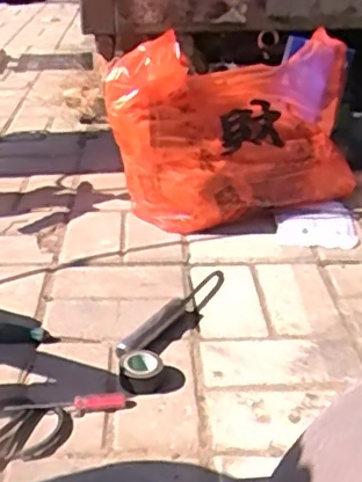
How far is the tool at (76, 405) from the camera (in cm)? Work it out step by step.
Edges: (4, 408), (131, 401)
Real span across the line of sight ≈ 13.7 cm
Apparent span = √((131 - 4)² + (408 - 401)²) = 127 px
Focal length ≈ 670 px
Distance = focal length × real span / apparent span = 670 × 13.7 / 127 = 72.3 cm
